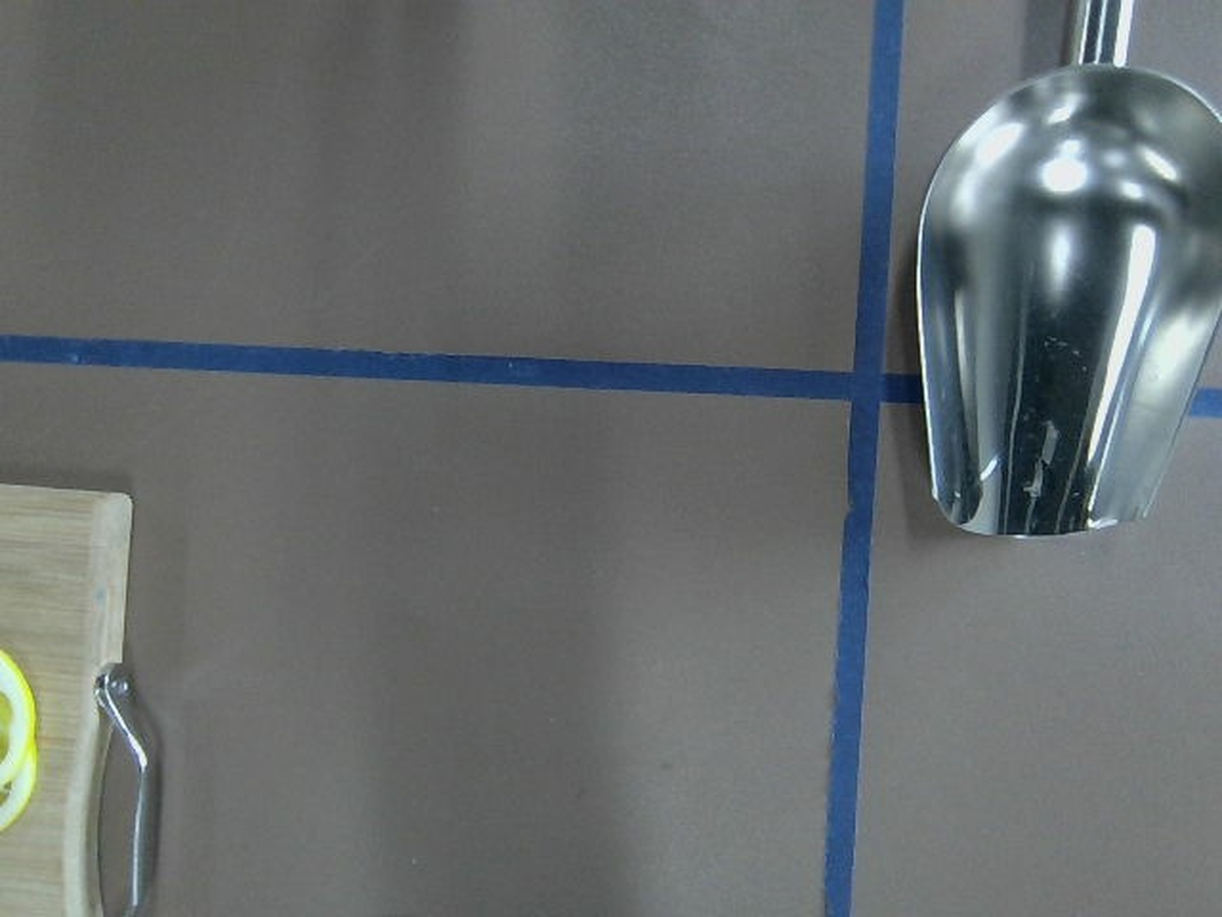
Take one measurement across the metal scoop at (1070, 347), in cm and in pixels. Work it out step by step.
Actual size ≈ 14.5 cm
Endpoints: (1070, 65), (1070, 532)
Size in the image = 532 - 65 = 467 px
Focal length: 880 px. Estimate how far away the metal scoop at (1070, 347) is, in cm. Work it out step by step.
Distance = focal length × actual size / size in the image = 880 × 14.5 / 467 = 27.3 cm
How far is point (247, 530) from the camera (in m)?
0.321
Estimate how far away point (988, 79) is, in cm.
30.6
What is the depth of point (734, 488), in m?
0.312
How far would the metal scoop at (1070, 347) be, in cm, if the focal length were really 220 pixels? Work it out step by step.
Distance = focal length × actual size / size in the image = 220 × 14.5 / 467 = 6.8 cm
